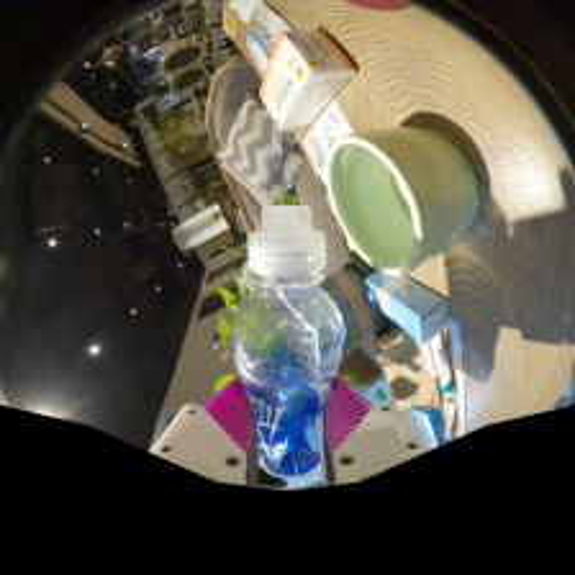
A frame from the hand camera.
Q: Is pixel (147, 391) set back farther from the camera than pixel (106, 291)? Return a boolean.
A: false
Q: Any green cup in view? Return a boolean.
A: true
